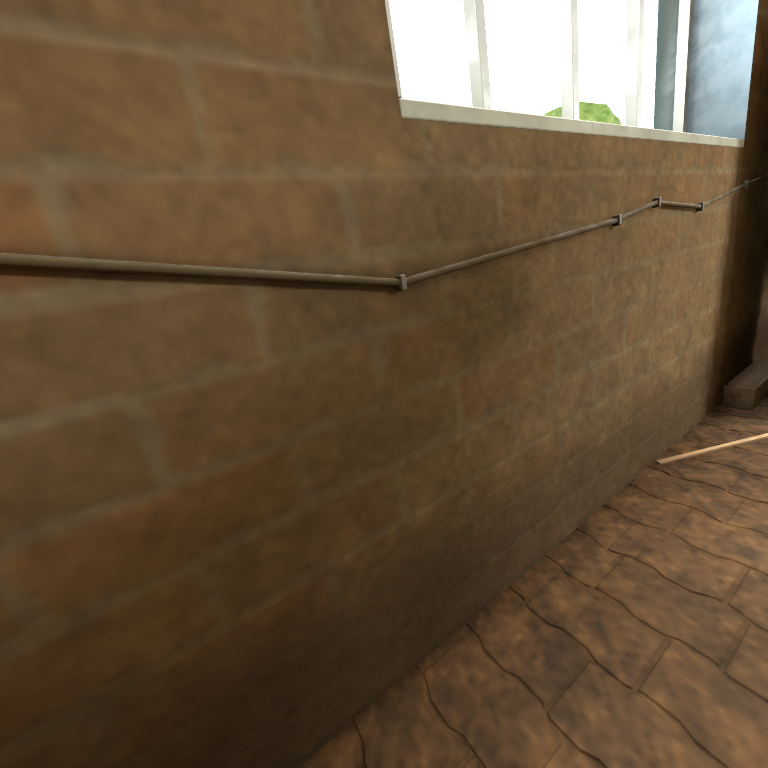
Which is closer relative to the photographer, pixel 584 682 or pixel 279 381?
pixel 279 381

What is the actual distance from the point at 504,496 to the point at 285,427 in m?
0.401

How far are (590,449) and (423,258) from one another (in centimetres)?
55.5

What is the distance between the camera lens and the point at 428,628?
0.519 metres

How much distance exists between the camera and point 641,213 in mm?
662

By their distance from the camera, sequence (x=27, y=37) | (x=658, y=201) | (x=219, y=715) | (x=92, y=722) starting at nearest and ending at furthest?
(x=27, y=37)
(x=92, y=722)
(x=219, y=715)
(x=658, y=201)

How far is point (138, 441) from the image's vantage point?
28.9cm

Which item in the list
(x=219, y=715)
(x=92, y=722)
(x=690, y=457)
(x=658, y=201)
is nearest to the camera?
(x=92, y=722)

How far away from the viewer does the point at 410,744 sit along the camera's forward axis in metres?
0.432

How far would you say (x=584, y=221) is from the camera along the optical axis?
57.0 cm

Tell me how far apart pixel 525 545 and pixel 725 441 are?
728mm

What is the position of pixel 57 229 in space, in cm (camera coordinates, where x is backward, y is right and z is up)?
(-24.4, -23.6, 11.2)

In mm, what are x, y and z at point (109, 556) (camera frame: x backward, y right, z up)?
(-290, -236, -149)

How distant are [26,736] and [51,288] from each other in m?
0.367

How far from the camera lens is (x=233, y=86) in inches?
11.27

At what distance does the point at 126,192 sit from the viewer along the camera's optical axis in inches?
10.26

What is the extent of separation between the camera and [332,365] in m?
0.371

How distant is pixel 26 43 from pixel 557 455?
786mm

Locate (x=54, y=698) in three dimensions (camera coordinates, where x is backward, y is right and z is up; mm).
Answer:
(-285, -279, -266)

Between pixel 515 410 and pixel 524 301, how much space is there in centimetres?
17.3

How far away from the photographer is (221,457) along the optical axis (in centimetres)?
32.6

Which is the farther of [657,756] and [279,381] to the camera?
[657,756]
